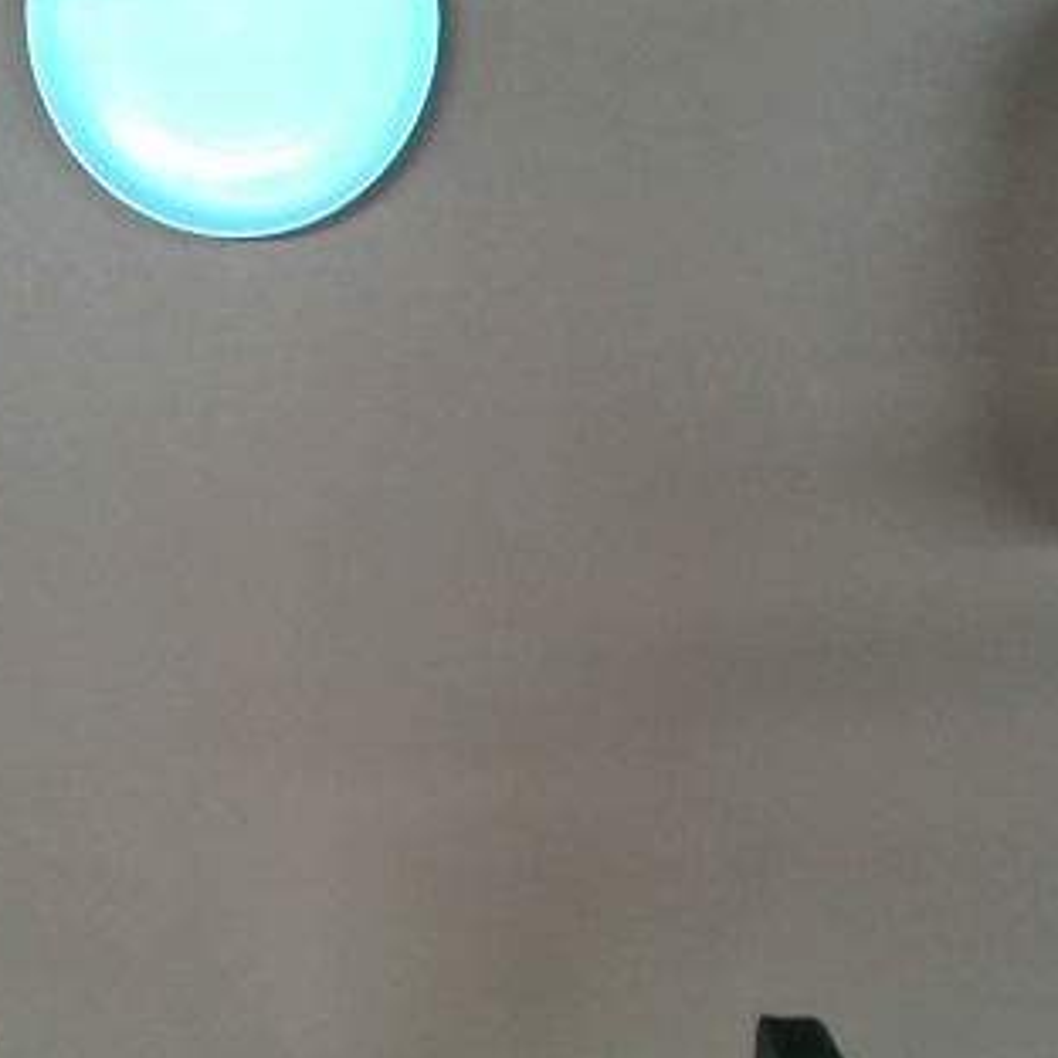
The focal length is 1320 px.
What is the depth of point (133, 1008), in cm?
71.7
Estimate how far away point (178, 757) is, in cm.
68.2
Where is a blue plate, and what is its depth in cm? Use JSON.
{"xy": [228, 18], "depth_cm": 59.2}
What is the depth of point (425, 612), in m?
0.66
